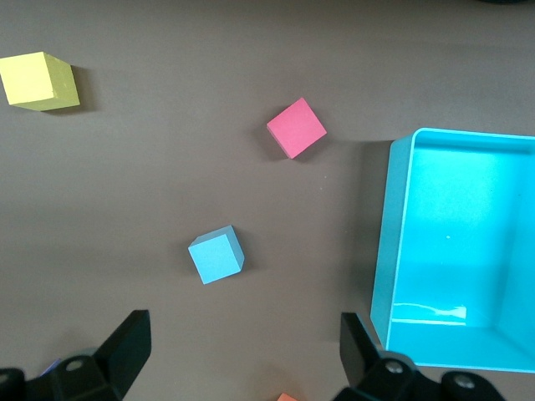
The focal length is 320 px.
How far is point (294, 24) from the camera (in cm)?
47.4
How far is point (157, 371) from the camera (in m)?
0.556
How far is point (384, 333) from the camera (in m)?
0.450
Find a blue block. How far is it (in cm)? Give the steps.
Pixel: (216, 252)
Edge pixels: (195, 263), (239, 246)
Apparent span = sqrt((239 - 195)**2 + (263 - 246)**2) = 47 px
Physical span ~ 6.9 cm
Distance = focal length * physical span / apparent span = 320 * 6.9 / 47 = 47.0 cm
